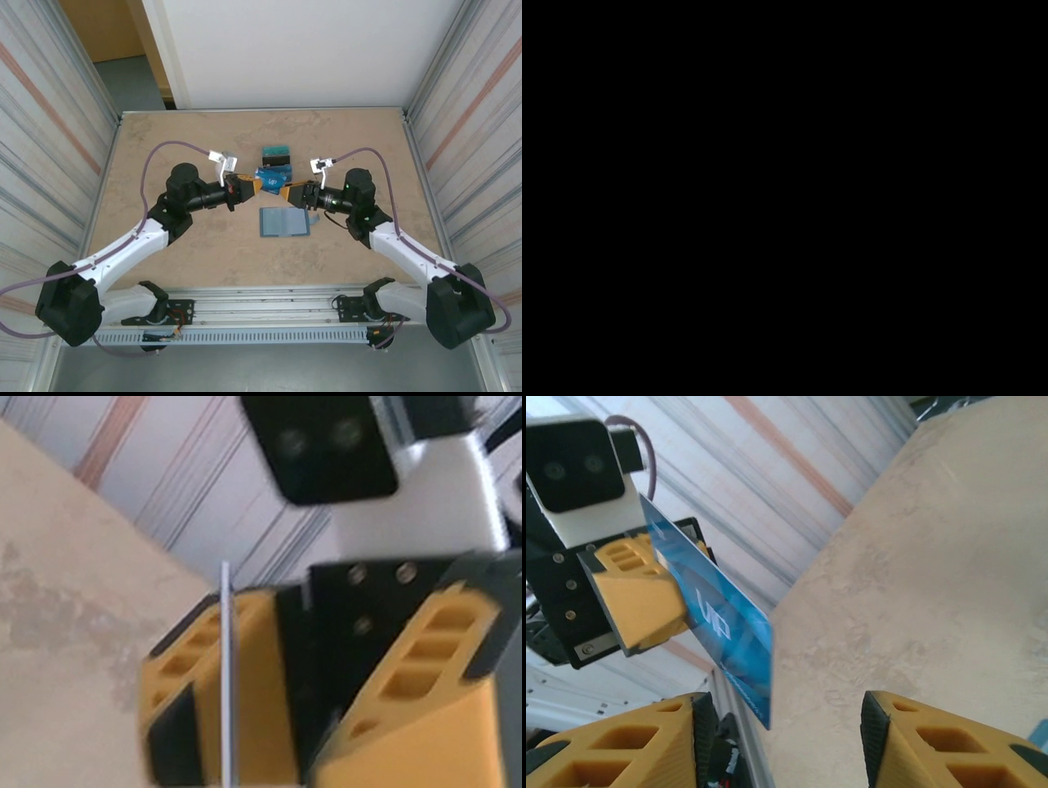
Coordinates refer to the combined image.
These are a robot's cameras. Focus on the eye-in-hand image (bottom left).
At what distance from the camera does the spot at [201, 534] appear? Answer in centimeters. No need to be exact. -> ~78 cm
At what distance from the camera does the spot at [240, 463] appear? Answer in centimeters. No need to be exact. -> ~74 cm
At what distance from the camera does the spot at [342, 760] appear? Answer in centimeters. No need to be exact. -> ~14 cm
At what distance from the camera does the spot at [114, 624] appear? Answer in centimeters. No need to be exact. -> ~58 cm
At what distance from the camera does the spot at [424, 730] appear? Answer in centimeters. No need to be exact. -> ~14 cm
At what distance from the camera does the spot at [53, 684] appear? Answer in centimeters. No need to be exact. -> ~49 cm
